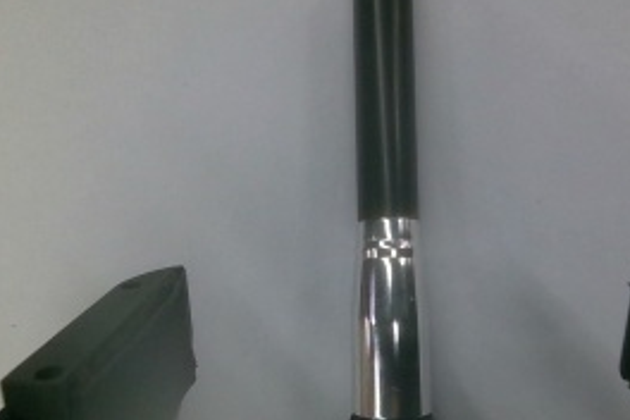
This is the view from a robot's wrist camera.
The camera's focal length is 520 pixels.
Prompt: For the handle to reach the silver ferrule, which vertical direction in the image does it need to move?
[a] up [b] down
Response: [b] down

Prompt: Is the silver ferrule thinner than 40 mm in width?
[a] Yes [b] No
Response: [a] Yes

